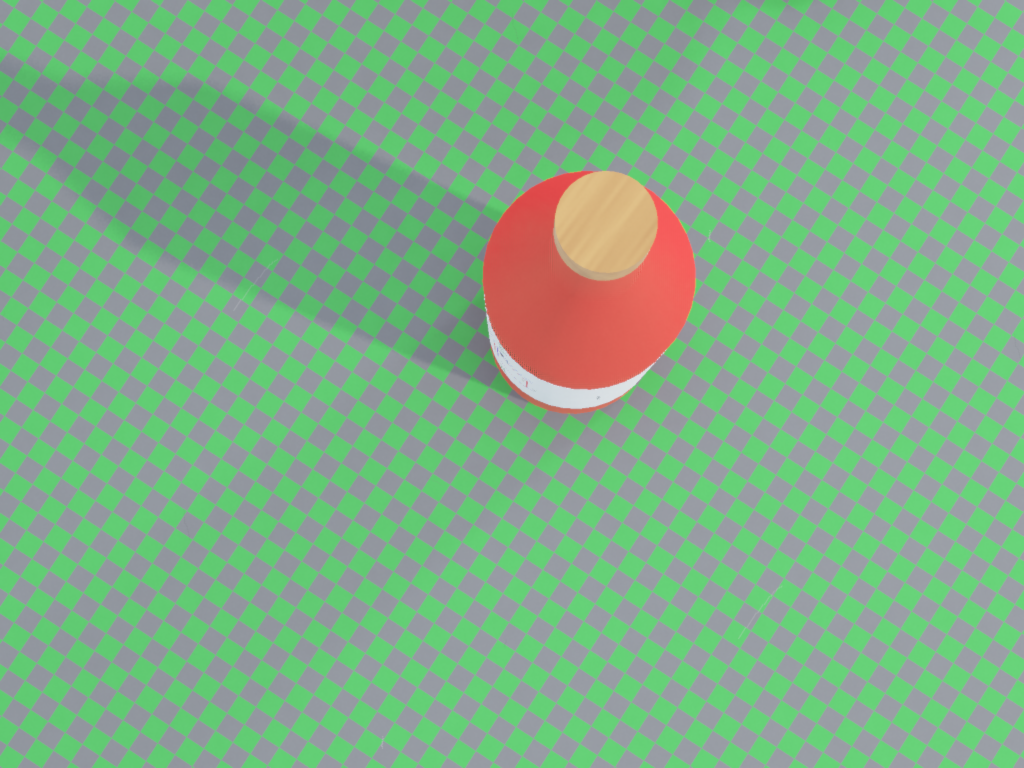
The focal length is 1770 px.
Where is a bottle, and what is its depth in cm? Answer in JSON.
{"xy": [585, 289], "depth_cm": 55.4}
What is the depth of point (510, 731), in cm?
80.1
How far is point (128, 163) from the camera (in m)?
0.821
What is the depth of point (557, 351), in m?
0.611
